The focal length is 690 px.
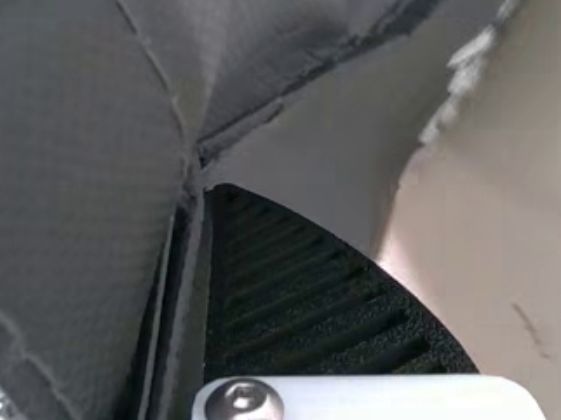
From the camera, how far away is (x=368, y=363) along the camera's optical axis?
81mm

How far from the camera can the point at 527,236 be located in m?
0.271

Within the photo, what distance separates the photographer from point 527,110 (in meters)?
0.288

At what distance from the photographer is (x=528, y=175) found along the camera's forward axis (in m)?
0.279

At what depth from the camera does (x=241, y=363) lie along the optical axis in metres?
0.080

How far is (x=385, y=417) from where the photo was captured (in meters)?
0.069

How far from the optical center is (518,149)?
28.5 centimetres

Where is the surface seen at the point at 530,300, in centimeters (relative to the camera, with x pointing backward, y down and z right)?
(-26.1, 3.3, 9.1)

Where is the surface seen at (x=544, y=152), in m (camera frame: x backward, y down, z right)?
(-0.278, -0.023, 0.104)

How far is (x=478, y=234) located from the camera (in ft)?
0.935

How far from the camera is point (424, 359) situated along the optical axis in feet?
0.268

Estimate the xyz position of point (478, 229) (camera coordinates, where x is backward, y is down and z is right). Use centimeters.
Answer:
(-28.6, 0.7, 7.9)
